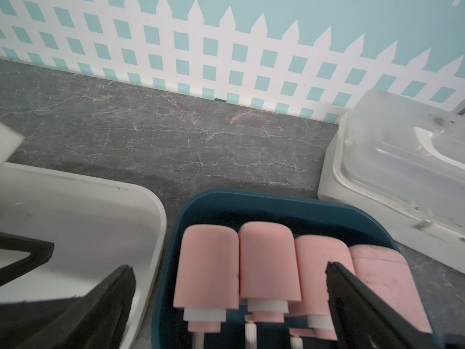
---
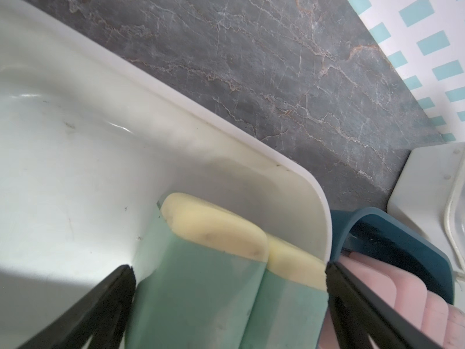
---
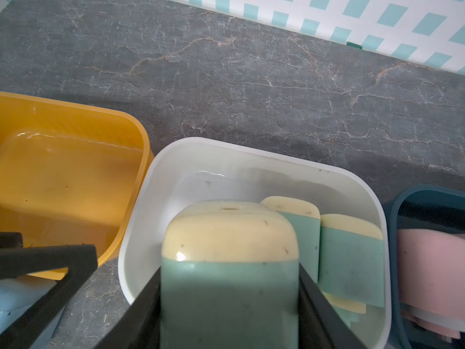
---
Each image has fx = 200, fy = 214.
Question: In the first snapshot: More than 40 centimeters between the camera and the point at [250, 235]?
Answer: Nope

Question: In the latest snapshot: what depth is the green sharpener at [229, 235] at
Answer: Around 7.3 centimeters.

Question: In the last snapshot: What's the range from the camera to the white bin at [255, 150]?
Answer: Approximately 21.2 centimeters.

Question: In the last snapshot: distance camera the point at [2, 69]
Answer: I'd estimate 30.8 centimeters.

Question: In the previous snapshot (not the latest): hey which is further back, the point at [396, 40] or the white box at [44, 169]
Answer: The point at [396, 40] sits farther back.

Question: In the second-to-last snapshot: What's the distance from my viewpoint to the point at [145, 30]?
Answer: I'd say 14.6 centimeters.

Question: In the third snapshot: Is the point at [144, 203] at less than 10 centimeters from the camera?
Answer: Nope

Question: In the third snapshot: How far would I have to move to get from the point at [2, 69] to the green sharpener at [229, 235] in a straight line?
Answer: That's roughly 48.0 centimeters.

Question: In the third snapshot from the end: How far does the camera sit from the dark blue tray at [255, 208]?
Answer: It's about 25.0 centimeters away.

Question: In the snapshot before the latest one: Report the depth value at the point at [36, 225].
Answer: Close to 11.7 centimeters.

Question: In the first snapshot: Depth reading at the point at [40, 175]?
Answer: The depth is 21.2 centimeters.

